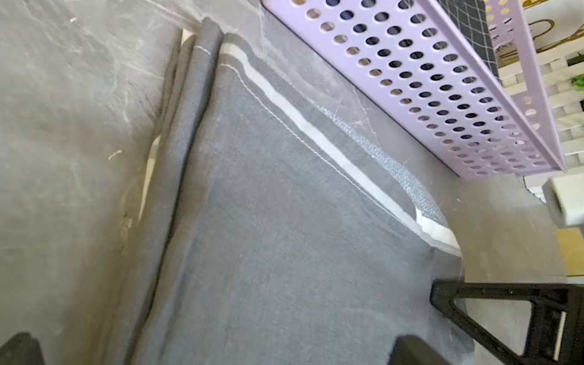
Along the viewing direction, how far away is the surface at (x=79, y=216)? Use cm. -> 12.6 cm.
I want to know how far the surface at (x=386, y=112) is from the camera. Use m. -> 0.341 m.
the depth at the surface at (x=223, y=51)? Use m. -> 0.189 m.
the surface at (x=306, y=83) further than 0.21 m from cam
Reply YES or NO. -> YES.
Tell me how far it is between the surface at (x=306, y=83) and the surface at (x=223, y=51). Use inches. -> 3.4 in.
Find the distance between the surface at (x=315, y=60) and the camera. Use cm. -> 27.8 cm.
